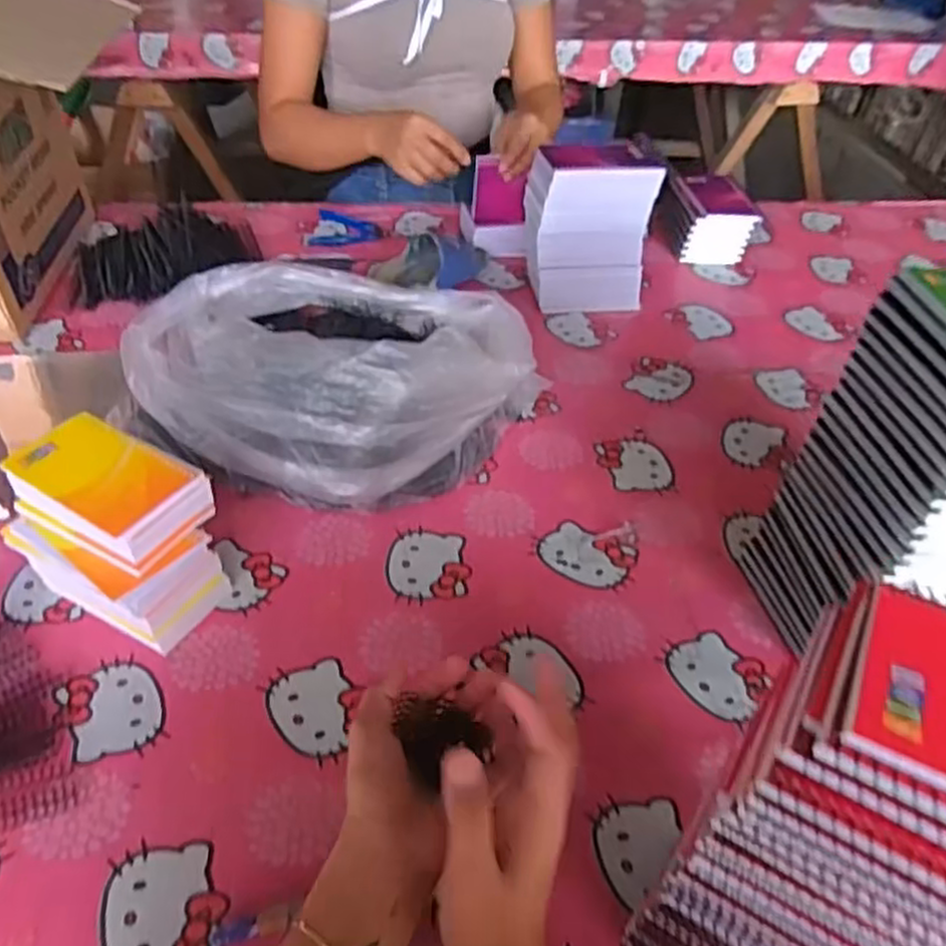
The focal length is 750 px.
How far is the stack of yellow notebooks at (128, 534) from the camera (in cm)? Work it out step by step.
Edge pixels: (1, 465), (229, 595)
True span ~ 20.7 cm
Span in pixels = sqrt((229 - 1)**2 + (595 - 465)**2) = 262 px
Distance from the camera = focal length * true span / span in pixels = 750 * 20.7 / 262 = 59.3 cm
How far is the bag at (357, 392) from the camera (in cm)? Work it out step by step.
Edge pixels: (120, 338), (536, 400)
True span ~ 41.7 cm
Span in pixels = sqrt((536 - 120)**2 + (400 - 338)**2) = 421 px
Distance from the camera = focal length * true span / span in pixels = 750 * 41.7 / 421 = 74.3 cm
